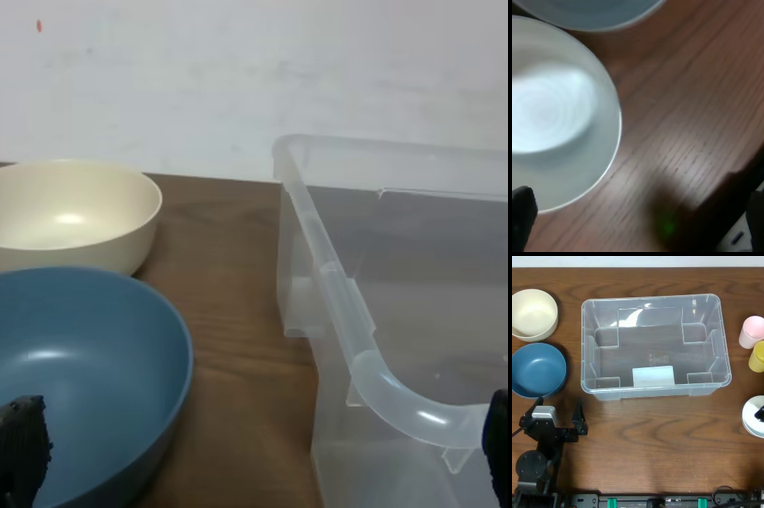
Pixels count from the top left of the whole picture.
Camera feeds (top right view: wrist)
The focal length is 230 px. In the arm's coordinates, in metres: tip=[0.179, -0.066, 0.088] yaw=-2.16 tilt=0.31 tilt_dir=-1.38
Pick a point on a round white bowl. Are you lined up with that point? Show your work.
Round white bowl: pixel (521, 111)
Spot straight below the gripper: (617, 155)
Gap right in the image ≈ -0.068 m
Gap up in the image ≈ 0.028 m
Image right, in the arm's axes = (cos(yaw), sin(yaw)) = (cos(-2.16), sin(-2.16)) = (-0.556, -0.831)
Image up, in the arm's axes = (-sin(yaw), cos(yaw)) = (0.831, -0.556)
Move = gap right × image right + gap up × image up = -0.068 × (-0.556, -0.831) + 0.028 × (0.831, -0.556) = (0.061, 0.041) m
Target = tip + move = (0.179, -0.066) + (0.061, 0.041) = (0.240, -0.025) m
Length of the move = √(0.061² + 0.041²) = 0.073 m
Lined up (within 0.02 m)? 0.073 ≥ 0.02, so no
